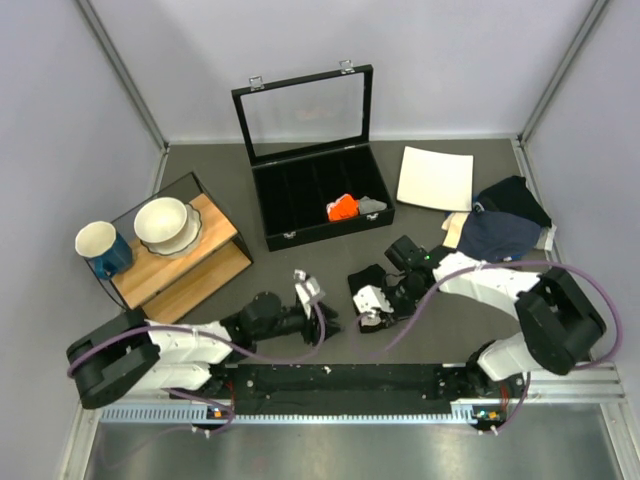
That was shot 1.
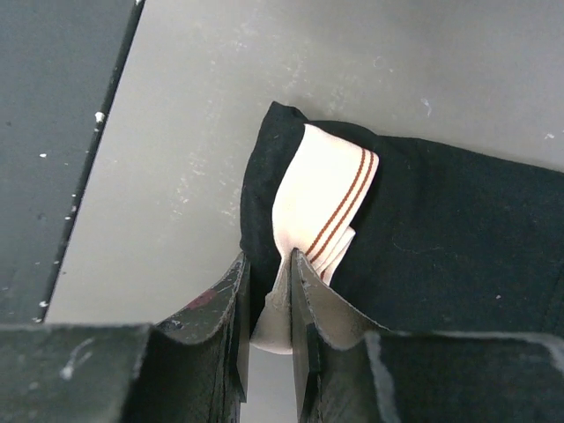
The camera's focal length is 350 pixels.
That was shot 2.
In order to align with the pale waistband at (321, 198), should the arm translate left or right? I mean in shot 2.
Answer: right
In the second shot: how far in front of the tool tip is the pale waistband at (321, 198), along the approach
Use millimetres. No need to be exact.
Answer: 13
